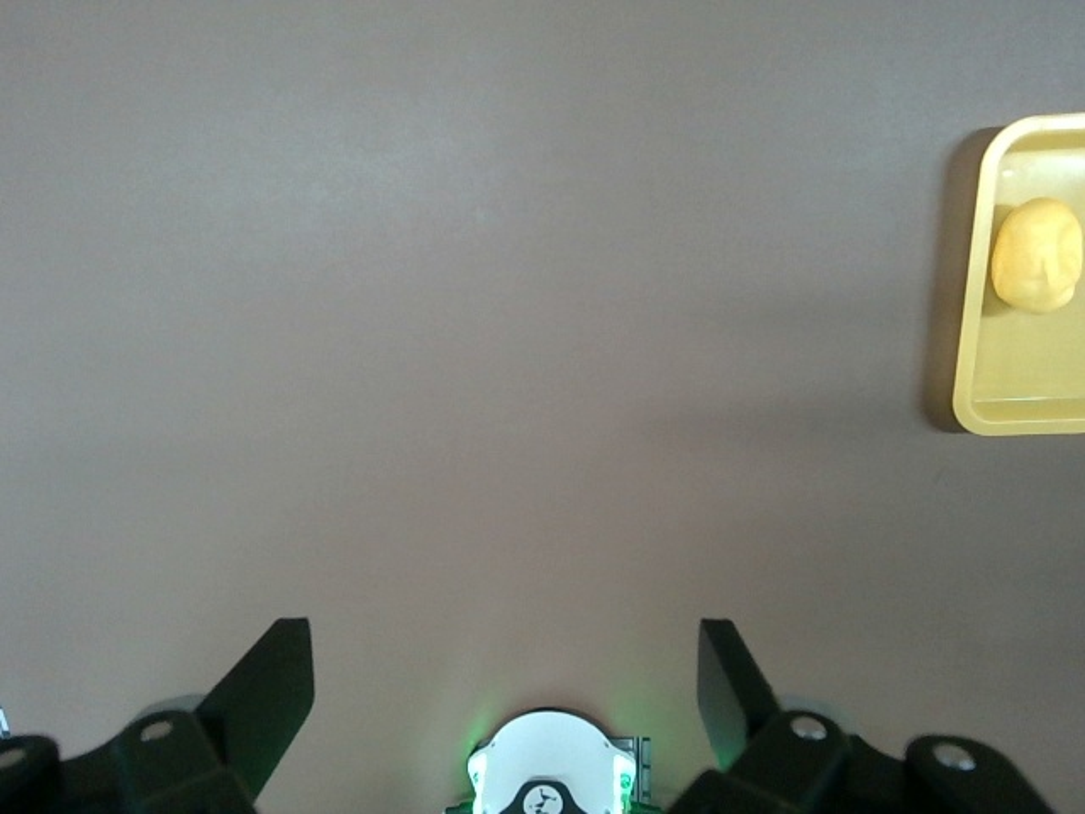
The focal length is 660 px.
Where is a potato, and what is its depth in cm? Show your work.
Position in the image: (1034, 255)
Endpoints: (1036, 199), (1036, 312)
Apparent size = 312 - 199 = 113 px
True size ~ 9.1 cm
Depth = focal length * true size / apparent size = 660 * 9.1 / 113 = 53.2 cm
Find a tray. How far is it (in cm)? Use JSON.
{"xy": [984, 407], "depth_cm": 58.3}
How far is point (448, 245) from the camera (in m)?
0.583
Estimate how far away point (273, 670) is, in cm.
13.1
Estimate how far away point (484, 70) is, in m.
0.544
